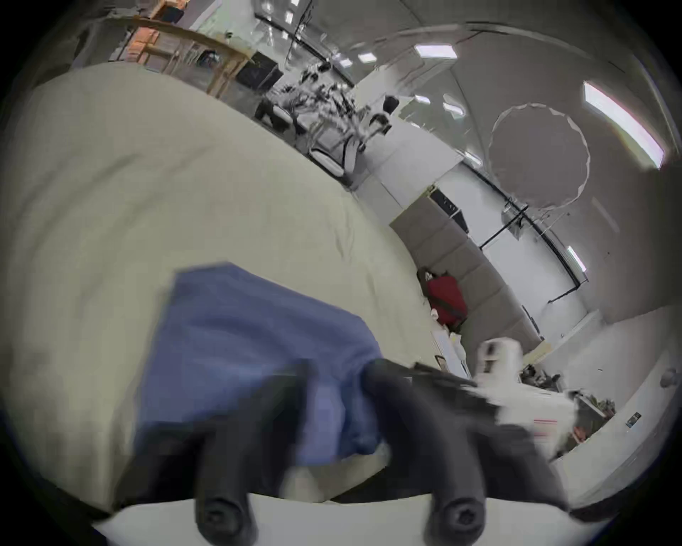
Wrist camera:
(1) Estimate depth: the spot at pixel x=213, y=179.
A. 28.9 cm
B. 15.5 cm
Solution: A
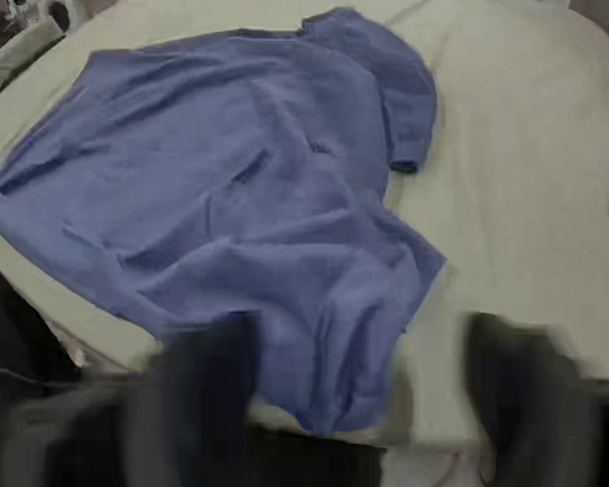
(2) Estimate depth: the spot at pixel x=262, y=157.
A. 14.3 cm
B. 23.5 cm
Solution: B
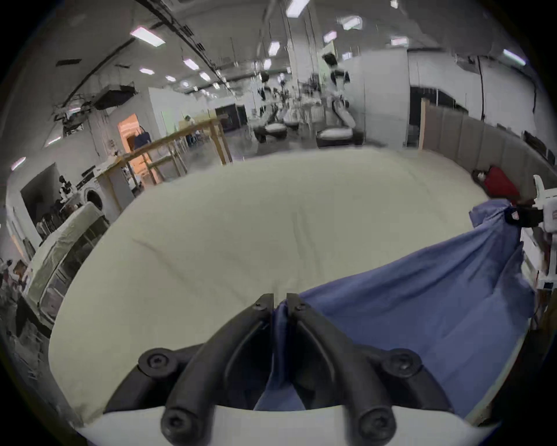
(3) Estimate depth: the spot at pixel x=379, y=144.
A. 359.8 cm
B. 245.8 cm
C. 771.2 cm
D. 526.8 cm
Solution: B
